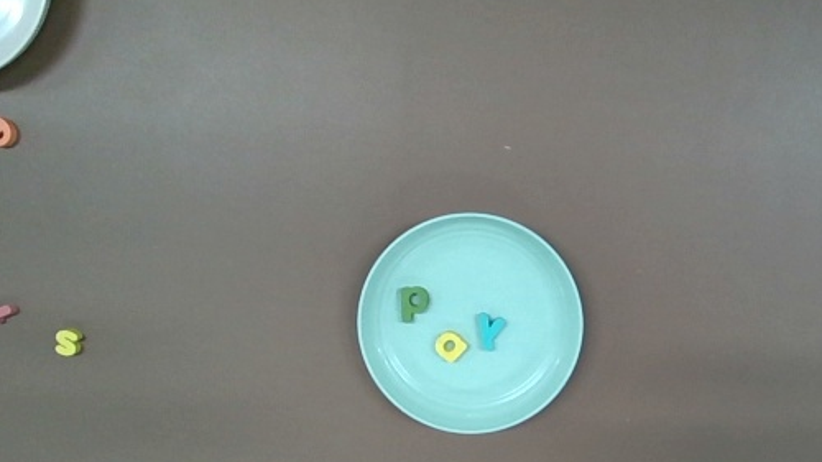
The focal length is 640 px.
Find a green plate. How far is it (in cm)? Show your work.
Pixel: (528, 383)
Endpoints: (357, 323), (582, 323)
Span in pixels = 582 − 357 = 225 px
True span ≈ 19.9 cm
Distance = focal length × true span ÷ span in pixels = 640 × 19.9 ÷ 225 = 56.6 cm
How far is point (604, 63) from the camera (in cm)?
54.4
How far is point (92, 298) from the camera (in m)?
0.586
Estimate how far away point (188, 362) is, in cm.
59.6
